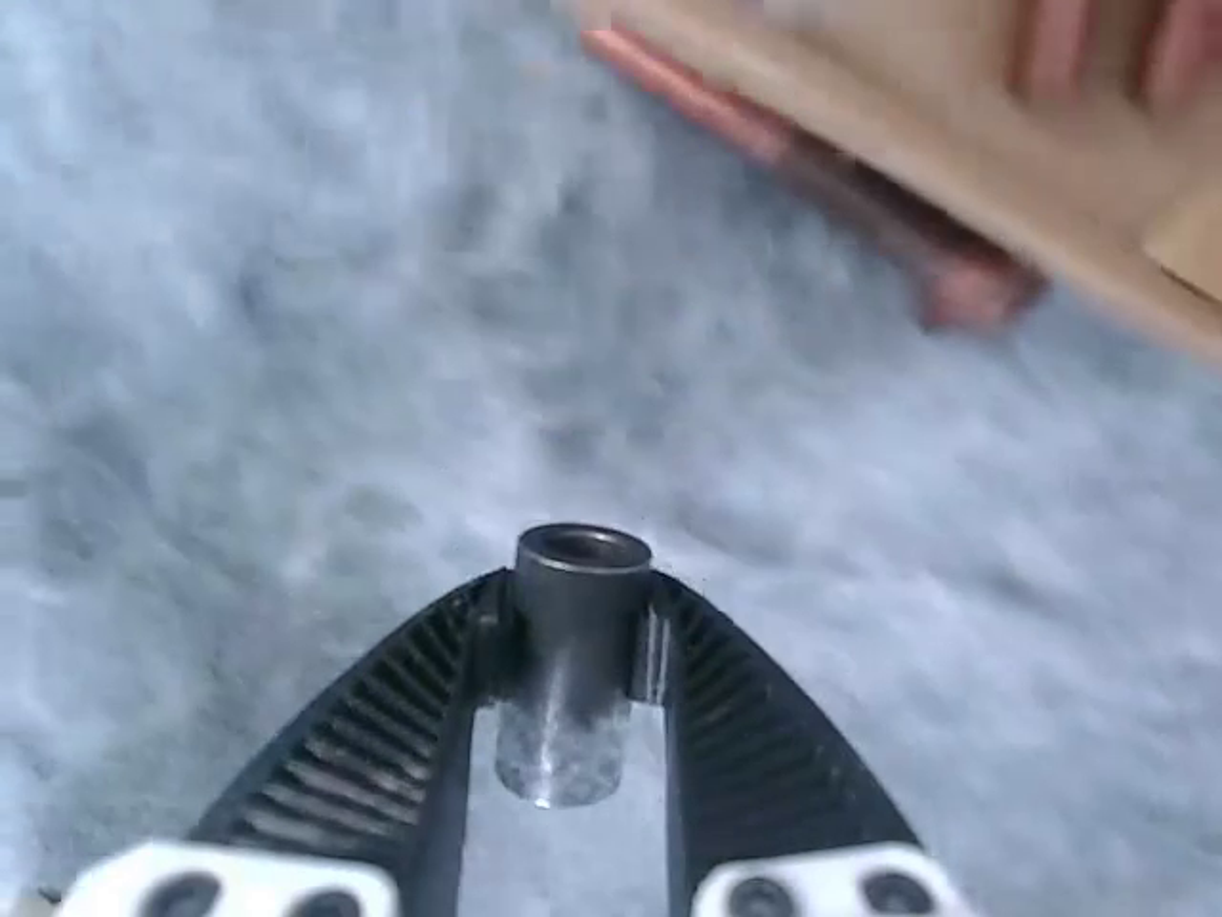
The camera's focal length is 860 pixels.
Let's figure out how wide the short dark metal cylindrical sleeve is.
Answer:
0.015 m
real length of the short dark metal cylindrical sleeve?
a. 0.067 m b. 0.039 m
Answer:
b
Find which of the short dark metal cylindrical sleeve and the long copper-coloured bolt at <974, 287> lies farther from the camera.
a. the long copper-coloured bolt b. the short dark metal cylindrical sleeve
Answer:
a
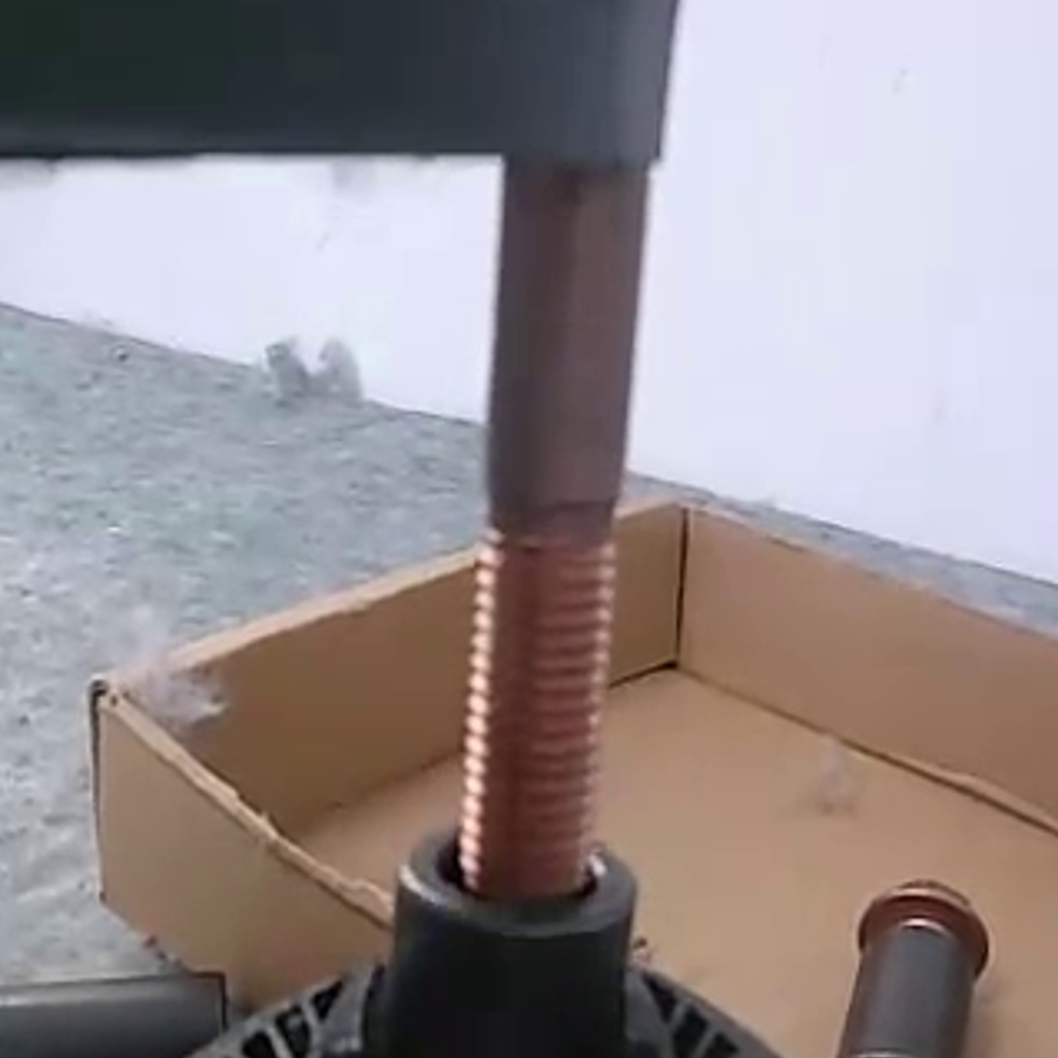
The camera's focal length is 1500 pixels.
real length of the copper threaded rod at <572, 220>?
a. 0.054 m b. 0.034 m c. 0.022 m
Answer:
a
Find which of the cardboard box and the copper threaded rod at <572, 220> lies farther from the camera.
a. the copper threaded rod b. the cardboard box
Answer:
b
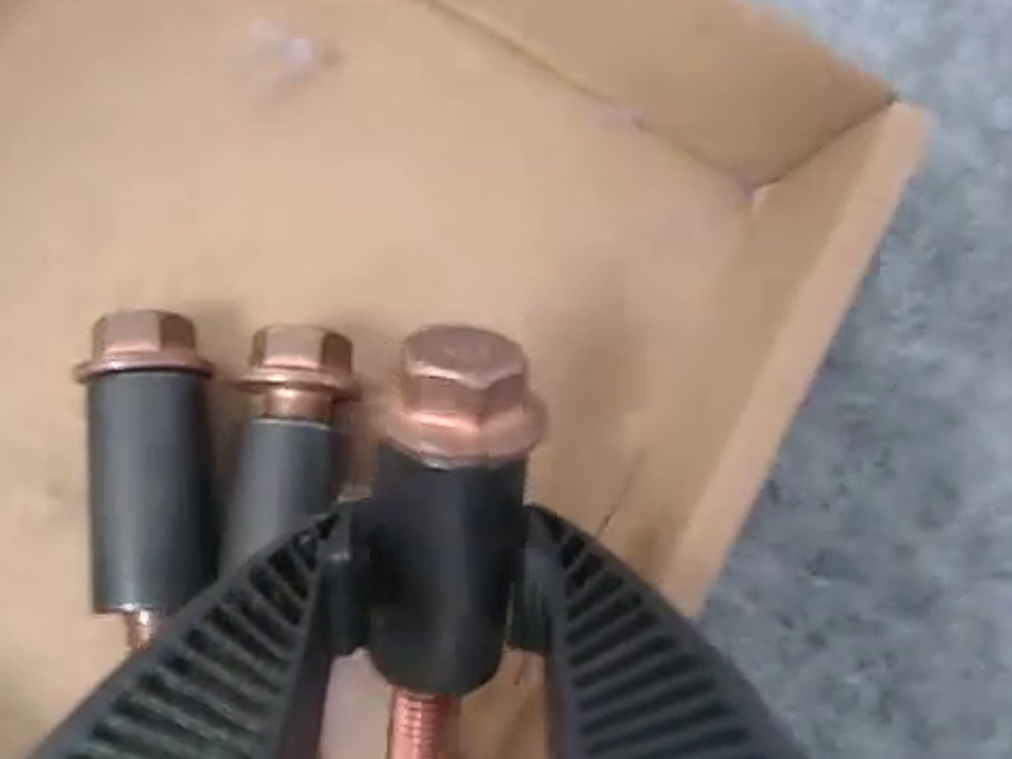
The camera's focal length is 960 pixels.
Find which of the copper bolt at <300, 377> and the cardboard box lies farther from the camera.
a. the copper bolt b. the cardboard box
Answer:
b
